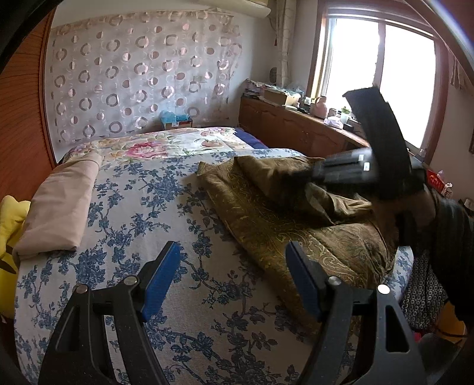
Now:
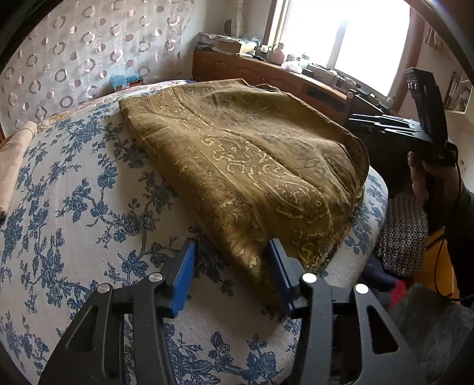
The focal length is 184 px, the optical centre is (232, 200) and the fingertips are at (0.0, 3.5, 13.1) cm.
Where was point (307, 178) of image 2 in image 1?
[353, 266]
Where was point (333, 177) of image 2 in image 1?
[370, 262]
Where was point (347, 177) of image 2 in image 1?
[378, 260]
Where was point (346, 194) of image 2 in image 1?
[375, 276]
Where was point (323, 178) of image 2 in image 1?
[364, 265]
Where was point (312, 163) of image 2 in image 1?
[358, 252]
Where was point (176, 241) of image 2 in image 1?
[268, 306]
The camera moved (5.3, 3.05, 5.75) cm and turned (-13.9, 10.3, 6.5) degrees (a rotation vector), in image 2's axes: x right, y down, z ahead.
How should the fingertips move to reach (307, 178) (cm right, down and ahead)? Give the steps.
Match in image 1: (353, 266)
Lens distortion: too large to triangulate
Estimated depth ≈ 13.5 cm
Right of the camera ≈ 5.8 cm
Down from the camera ≈ -1.8 cm
From the fingertips = (right, down, depth) − fingertips = (5.8, -1.8, 13.5) − (0.0, 3.5, 13.1) = (5.8, -5.3, 0.4) cm
Is that point where the fingertips would close? no
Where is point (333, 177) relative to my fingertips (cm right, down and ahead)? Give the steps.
Match in image 1: (370, 262)
Lens distortion: too large to triangulate
Estimated depth ≈ 14.6 cm
Right of the camera ≈ 9.0 cm
Down from the camera ≈ -2.0 cm
From the fingertips = (right, down, depth) − fingertips = (9.0, -2.0, 14.6) − (0.0, 3.5, 13.1) = (9.0, -5.5, 1.5) cm
Is that point where the fingertips would close? no
